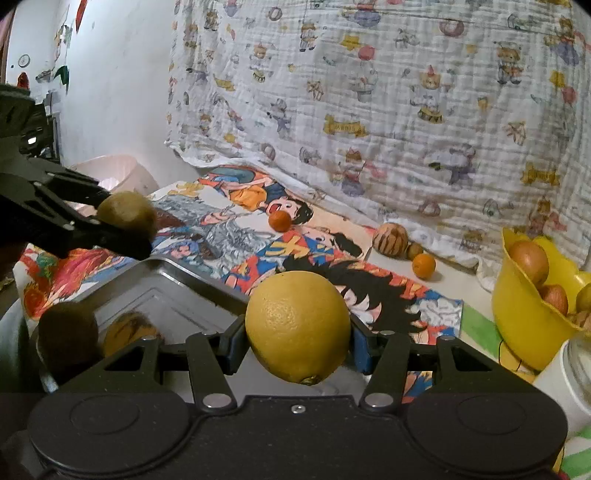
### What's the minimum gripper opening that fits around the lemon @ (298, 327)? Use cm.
4.8 cm

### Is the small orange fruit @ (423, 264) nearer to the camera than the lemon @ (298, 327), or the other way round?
the lemon

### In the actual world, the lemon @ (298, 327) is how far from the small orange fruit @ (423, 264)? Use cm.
29.0 cm

